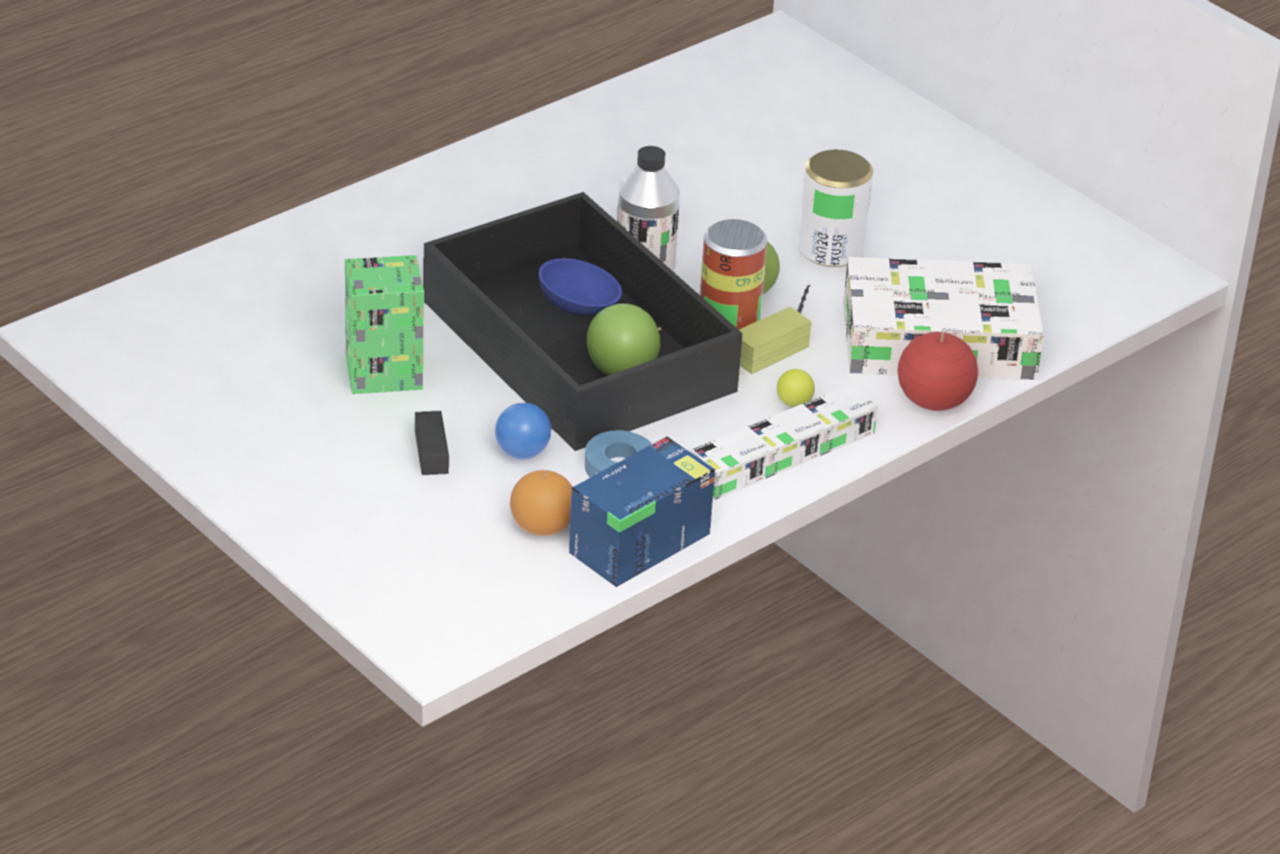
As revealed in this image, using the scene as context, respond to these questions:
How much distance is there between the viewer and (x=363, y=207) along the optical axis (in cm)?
360.4

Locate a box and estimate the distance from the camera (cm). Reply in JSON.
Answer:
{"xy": [946, 305], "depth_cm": 340.4}

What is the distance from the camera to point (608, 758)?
4.078 meters

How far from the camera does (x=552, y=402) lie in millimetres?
3283

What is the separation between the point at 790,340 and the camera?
3407mm

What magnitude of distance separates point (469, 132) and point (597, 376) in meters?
1.904

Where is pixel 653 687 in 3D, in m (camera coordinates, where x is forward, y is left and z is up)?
(4.187, -0.017, -0.335)

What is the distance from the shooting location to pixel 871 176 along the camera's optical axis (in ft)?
11.508

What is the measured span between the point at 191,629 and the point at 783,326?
3.822 ft

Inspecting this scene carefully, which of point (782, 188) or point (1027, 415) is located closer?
point (782, 188)

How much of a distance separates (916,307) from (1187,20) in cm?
43.1

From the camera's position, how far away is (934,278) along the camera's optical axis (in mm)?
3442

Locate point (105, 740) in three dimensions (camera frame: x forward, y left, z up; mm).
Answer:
(4060, 666, -390)

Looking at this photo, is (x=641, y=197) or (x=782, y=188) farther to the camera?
(x=782, y=188)

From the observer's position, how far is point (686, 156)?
3718 mm

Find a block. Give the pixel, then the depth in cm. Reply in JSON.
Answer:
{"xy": [774, 339], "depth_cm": 338.7}

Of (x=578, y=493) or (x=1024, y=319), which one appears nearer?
(x=578, y=493)

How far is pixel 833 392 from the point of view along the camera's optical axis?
3313 mm

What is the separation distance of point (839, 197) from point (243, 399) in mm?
679
